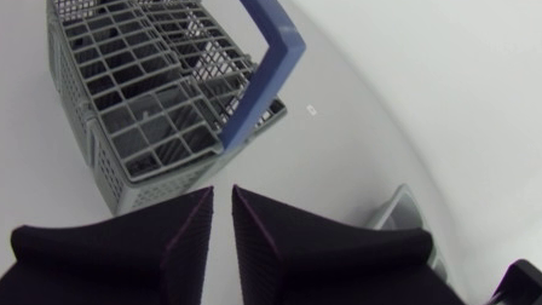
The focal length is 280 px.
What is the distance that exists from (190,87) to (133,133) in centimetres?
5.6

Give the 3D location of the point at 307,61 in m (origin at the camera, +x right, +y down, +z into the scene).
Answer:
(0.080, -0.185, 0.541)

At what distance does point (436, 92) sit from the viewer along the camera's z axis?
55.7 centimetres

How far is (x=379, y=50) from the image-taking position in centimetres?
60.1

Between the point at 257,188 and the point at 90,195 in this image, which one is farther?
the point at 257,188

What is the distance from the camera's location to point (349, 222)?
15.35 inches

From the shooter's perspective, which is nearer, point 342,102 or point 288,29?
point 288,29

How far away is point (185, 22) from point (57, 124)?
17.2 cm

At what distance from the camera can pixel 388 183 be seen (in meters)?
0.499

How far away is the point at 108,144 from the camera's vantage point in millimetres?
137

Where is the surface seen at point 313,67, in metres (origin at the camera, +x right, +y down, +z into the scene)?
(0.091, -0.171, 0.540)

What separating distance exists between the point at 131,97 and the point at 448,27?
630 mm

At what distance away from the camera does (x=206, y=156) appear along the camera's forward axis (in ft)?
0.550

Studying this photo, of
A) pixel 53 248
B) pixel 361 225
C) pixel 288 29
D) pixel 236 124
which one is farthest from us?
pixel 361 225

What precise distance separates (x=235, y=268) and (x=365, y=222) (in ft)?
0.775

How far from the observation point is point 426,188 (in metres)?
0.593

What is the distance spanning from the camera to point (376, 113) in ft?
1.984

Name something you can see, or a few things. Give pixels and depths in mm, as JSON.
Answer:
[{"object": "basket", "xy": [153, 74], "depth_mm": 170}]
